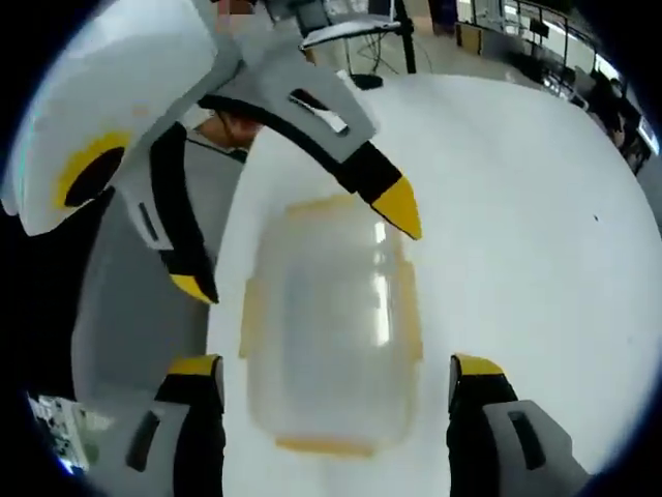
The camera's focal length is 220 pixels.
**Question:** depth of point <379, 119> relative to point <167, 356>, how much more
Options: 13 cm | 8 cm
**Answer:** 13 cm

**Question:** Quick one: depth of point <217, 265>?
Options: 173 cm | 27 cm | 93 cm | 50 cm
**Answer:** 27 cm

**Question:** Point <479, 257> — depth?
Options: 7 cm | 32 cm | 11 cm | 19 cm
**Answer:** 19 cm

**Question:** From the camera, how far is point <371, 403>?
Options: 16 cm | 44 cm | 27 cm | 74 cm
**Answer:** 16 cm

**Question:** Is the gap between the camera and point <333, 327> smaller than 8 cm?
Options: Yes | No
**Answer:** No

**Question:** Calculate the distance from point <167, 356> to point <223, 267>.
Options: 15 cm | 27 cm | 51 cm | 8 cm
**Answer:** 15 cm

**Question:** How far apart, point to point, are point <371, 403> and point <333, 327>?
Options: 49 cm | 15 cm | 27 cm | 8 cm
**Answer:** 8 cm

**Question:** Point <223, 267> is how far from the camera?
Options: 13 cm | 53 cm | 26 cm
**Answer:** 26 cm

